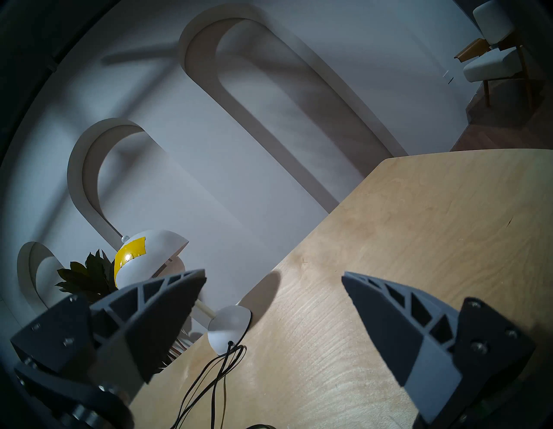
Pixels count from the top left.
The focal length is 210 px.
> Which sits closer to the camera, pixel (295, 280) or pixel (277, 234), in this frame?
pixel (295, 280)
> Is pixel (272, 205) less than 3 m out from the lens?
Yes
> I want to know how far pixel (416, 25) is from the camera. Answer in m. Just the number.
1.54
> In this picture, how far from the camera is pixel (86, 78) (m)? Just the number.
1.29
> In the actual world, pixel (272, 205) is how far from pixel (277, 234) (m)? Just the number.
0.22
